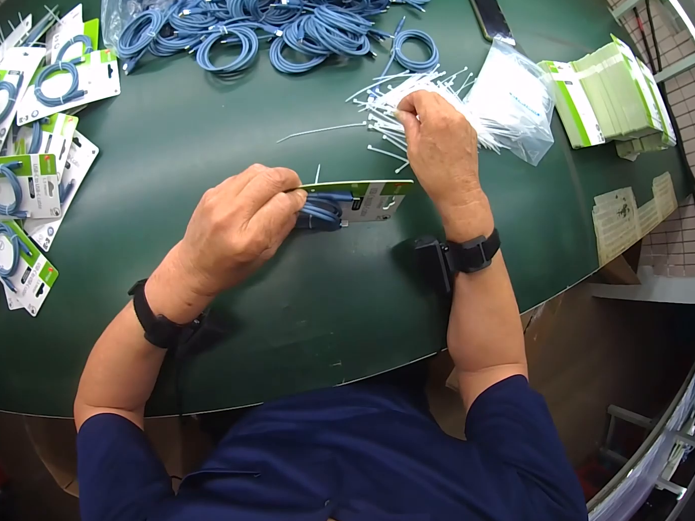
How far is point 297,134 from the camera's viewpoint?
360 millimetres

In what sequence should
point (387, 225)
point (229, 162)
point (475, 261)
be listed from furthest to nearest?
point (387, 225), point (229, 162), point (475, 261)

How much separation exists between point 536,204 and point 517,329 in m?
0.22

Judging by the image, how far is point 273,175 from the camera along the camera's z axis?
0.739ft

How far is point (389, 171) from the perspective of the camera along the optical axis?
383mm

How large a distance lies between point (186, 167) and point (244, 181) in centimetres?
17.8

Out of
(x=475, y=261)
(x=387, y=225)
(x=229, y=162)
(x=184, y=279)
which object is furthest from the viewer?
(x=387, y=225)

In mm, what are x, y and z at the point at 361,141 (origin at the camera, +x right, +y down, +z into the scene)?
(20, -152, 377)

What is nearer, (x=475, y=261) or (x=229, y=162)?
(x=475, y=261)

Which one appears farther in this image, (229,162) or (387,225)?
(387,225)

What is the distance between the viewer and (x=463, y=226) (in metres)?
0.30

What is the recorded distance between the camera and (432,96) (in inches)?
11.38

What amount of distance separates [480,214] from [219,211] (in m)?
0.25

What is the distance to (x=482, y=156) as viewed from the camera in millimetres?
407

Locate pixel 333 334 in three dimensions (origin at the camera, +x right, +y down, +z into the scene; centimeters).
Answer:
(-1.6, 8.9, 36.7)

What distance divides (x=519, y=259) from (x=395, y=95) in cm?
30.0

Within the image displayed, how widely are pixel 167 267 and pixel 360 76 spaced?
36.3 centimetres

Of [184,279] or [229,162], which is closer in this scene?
[184,279]

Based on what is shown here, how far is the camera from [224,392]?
0.34m

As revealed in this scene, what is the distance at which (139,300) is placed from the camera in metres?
0.25

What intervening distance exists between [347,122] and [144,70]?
1.072 ft

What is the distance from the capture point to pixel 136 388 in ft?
0.88

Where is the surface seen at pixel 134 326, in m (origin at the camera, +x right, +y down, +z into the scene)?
(-0.202, 0.068, 0.242)
